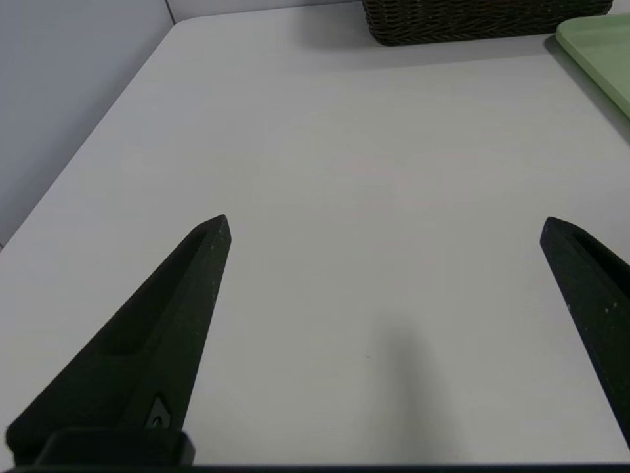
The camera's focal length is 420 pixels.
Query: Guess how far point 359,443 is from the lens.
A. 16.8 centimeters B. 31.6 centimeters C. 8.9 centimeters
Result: A. 16.8 centimeters
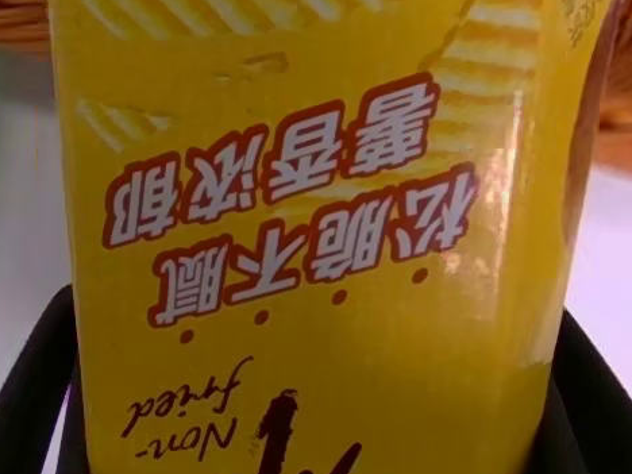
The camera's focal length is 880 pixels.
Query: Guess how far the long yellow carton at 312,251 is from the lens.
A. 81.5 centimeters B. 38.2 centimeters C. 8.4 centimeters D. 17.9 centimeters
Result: C. 8.4 centimeters
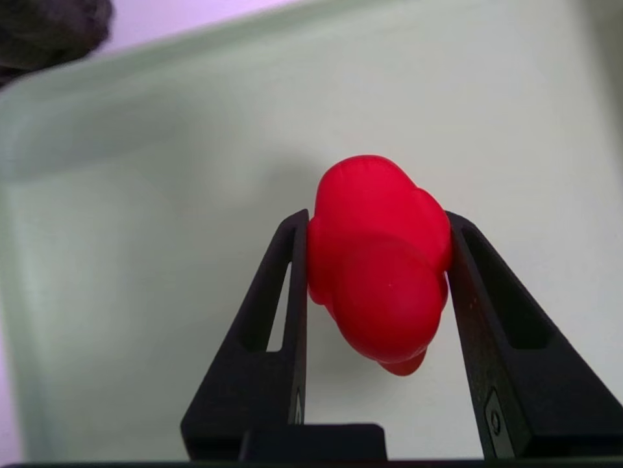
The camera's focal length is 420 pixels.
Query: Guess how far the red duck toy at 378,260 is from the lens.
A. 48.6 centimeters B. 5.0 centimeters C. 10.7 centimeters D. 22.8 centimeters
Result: C. 10.7 centimeters
